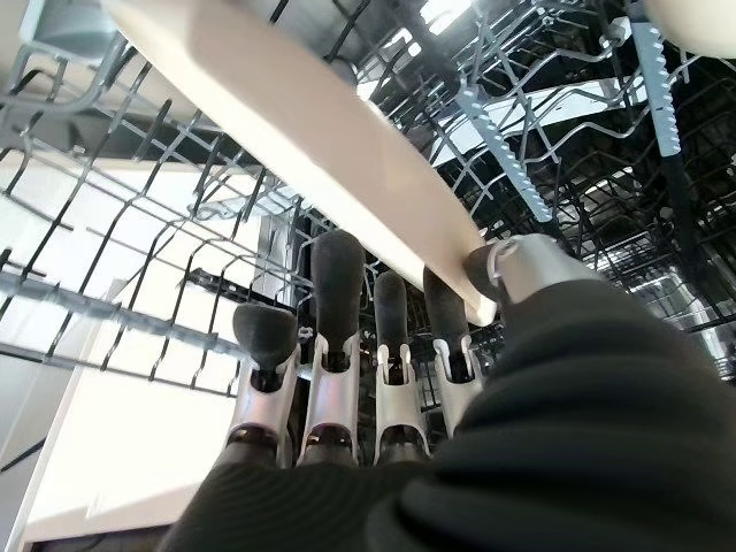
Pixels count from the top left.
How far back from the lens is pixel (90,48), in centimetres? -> roughly 19.3 cm
